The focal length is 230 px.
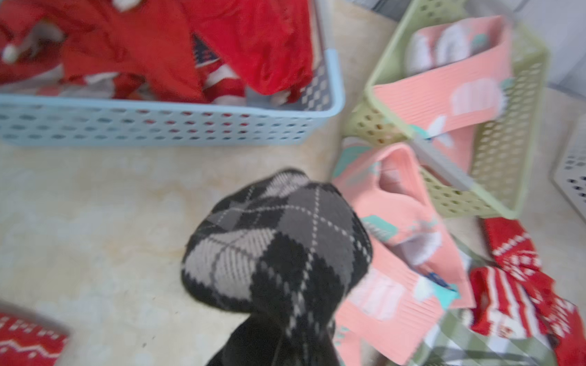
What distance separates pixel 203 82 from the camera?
0.766ft

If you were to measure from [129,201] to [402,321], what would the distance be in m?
0.265

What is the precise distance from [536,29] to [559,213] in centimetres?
30.2

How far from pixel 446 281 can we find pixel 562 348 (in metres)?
0.207

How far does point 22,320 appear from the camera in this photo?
0.583 feet

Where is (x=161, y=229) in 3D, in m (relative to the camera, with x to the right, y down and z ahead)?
(-0.122, 0.041, 0.218)

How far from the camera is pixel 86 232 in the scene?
202 mm

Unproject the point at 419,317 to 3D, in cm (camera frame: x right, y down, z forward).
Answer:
(11.7, 11.6, 20.9)

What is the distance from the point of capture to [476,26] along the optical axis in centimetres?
30.1

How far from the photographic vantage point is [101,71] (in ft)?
0.620

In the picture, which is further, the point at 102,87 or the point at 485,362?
the point at 485,362

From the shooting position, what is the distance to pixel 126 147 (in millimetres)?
227

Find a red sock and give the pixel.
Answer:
(4,342)

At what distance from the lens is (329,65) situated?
216 millimetres

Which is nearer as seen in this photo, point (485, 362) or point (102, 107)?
point (102, 107)

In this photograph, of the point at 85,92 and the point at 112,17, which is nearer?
the point at 112,17

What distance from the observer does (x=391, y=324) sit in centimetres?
19.6

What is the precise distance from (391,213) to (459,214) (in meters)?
0.141

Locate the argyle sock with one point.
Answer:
[278,242]
